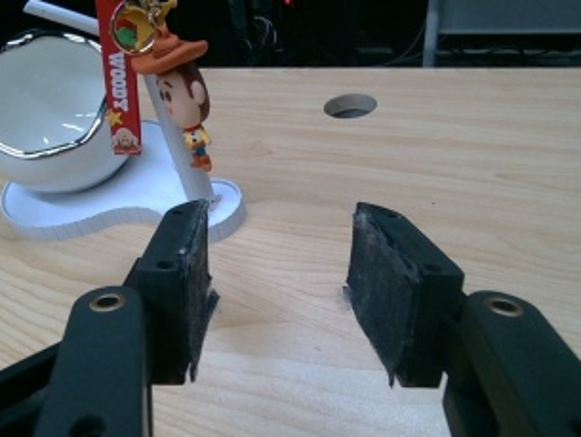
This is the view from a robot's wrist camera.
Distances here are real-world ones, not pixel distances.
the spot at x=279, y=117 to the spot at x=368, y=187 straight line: 5.6 inches.
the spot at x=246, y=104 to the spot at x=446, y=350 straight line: 15.8 inches.
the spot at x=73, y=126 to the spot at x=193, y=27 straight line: 48.1 inches.
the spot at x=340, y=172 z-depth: 13.0 inches.
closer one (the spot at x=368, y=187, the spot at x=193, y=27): The spot at x=368, y=187.
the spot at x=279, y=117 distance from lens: 16.2 inches.
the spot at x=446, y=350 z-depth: 3.0 inches.
